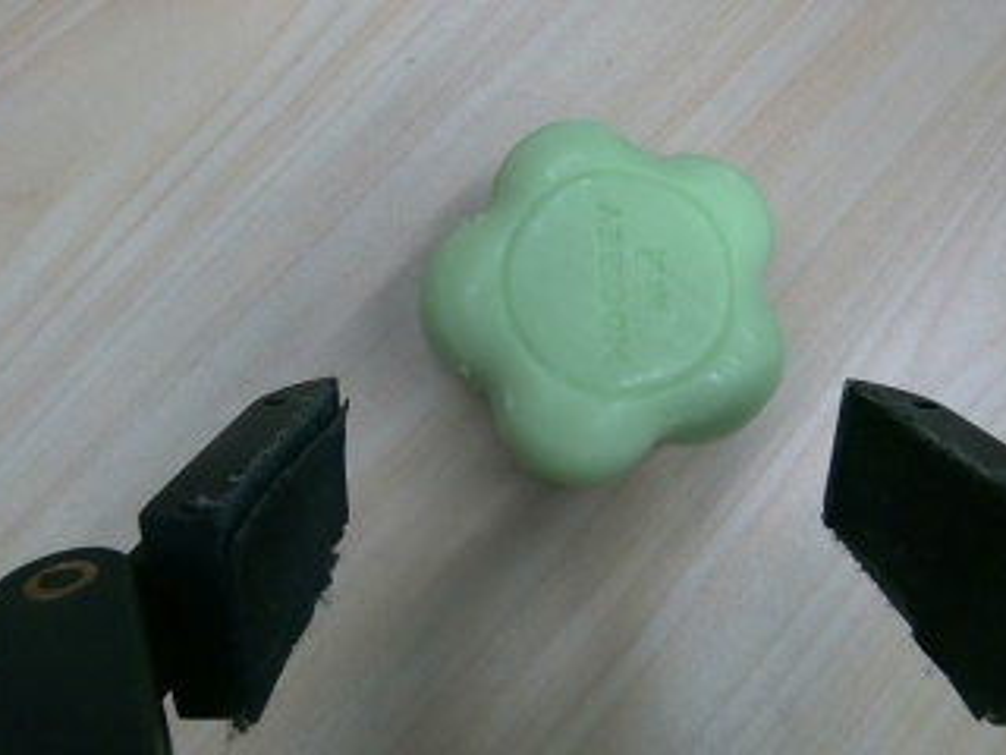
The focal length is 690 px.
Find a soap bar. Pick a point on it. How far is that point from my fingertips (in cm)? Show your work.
Where the fingertips would meet: at (586, 423), depth ≈ 11.4 cm
Soap bar: at (598, 319), depth ≈ 11.1 cm
Forward = object depth - fingertip depth = 11.1 - 11.4 = -0.3 cm
Right of the fingertips ≈ 0.2 cm
Down from the fingertips ≈ -1.7 cm
Straight-line distance = sqrt(forward^2 + right^2 + down^2) = sqrt((-0.3)^2 + 0.2^2 + (-1.7)^2) = 1.7 cm
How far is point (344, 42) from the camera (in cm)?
15.5
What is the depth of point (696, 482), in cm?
14.4
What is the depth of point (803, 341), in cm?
14.9
